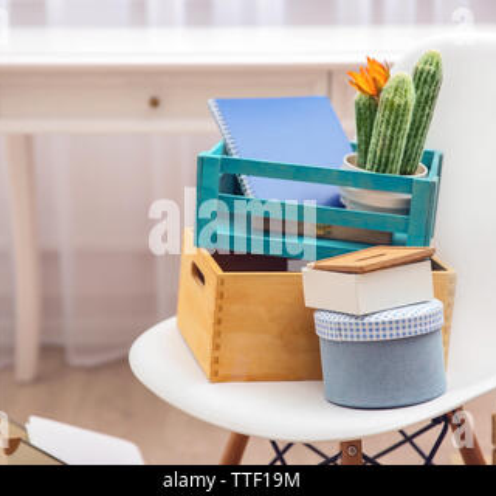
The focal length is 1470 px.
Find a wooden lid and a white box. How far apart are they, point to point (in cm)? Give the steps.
Wooden lid: at (374, 259), depth ≈ 153.9 cm
White box: at (368, 289), depth ≈ 153.3 cm
Gap across the image ≈ 3.1 cm
Depth gap = 153.9 − 153.3 = 0.6 cm
Distance = √(gap across the image² + depth gap²) = √(3.1² + 0.6²) = 3.2 cm
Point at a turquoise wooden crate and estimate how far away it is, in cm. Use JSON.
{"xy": [304, 247], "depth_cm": 163.4}
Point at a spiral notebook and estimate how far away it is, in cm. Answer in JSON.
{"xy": [289, 146], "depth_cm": 173.8}
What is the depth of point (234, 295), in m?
1.61
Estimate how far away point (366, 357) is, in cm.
155.1
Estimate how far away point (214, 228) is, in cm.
163.8
